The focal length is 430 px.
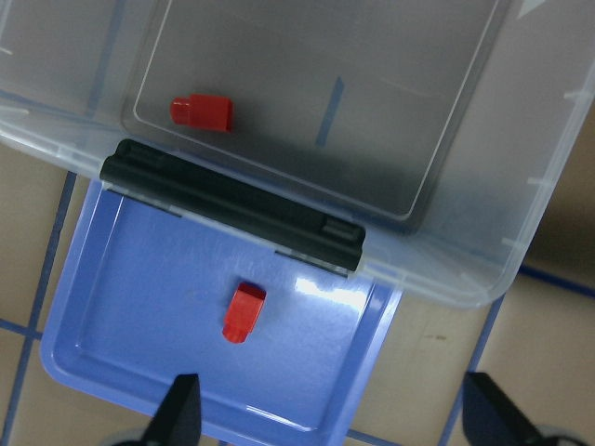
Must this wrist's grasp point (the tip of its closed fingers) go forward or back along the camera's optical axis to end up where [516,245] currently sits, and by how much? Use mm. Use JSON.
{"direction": "forward", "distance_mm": 127}

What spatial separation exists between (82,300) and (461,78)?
0.458 metres

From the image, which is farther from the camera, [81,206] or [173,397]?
[81,206]

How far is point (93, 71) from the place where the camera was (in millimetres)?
435

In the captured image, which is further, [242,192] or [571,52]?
[571,52]

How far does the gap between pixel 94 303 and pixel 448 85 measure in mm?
437

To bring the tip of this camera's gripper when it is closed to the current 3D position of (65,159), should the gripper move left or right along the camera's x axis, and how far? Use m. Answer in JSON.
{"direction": "left", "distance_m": 0.167}

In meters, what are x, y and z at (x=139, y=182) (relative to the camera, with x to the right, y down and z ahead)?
(-0.105, -0.026, 0.279)

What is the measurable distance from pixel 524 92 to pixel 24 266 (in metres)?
0.515

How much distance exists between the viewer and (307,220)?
0.285m

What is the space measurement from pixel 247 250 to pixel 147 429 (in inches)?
13.65

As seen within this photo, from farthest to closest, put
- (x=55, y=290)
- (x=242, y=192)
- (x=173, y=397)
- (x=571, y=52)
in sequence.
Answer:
1. (x=55, y=290)
2. (x=571, y=52)
3. (x=242, y=192)
4. (x=173, y=397)

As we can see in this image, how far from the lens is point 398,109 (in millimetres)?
442

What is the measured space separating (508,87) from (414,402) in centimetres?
34.1

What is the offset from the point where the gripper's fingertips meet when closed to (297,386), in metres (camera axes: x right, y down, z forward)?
(-0.017, 0.122, 0.313)

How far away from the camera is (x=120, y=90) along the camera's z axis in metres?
0.437

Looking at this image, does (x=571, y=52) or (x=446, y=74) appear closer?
(x=571, y=52)

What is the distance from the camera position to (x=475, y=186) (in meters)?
0.375

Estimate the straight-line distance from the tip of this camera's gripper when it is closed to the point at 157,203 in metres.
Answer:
0.183

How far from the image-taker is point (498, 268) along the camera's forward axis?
0.293 m

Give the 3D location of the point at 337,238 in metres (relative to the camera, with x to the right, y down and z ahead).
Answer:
(0.024, 0.011, 0.285)

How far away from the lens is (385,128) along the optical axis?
44.4 cm

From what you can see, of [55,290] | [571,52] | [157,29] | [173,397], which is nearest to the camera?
[173,397]

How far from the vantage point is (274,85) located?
0.438 meters

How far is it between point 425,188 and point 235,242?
0.681 feet

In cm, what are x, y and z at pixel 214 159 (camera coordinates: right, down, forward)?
(-9.0, -6.5, 44.5)

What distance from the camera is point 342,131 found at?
0.444 metres
